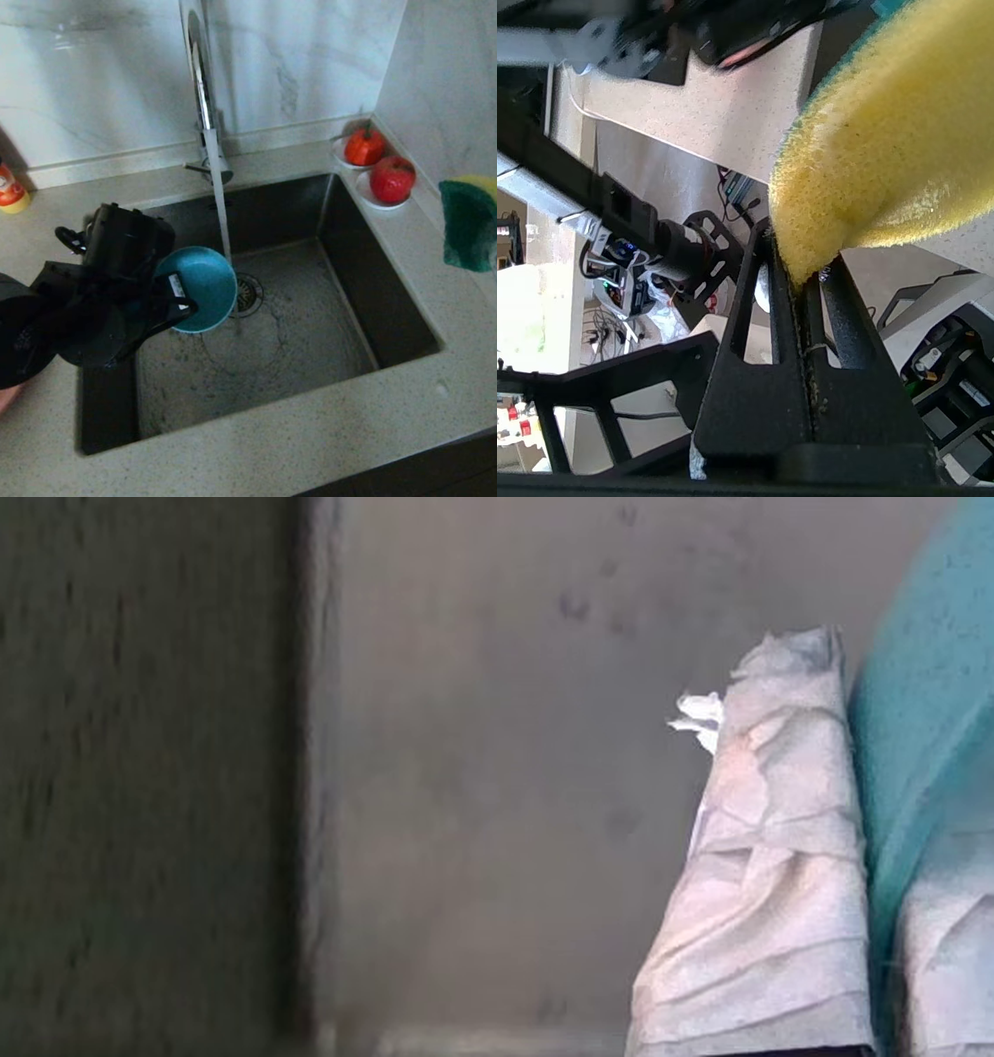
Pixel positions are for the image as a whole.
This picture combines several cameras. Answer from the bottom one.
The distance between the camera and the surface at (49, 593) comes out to 221 millimeters.
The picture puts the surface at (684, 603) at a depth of 375 millimeters.
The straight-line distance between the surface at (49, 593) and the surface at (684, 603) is 210 millimeters.
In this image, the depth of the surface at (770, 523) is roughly 369 millimeters.
